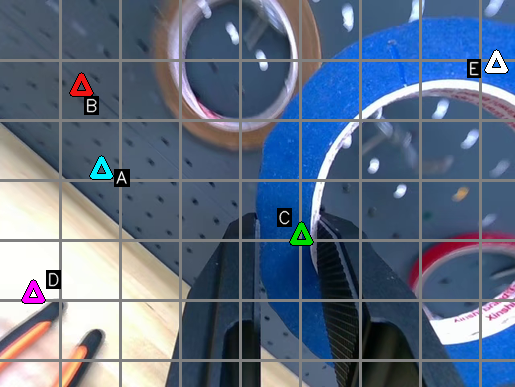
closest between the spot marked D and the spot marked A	The spot marked D
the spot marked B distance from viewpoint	269 mm
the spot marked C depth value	97 mm
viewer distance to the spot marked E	92 mm
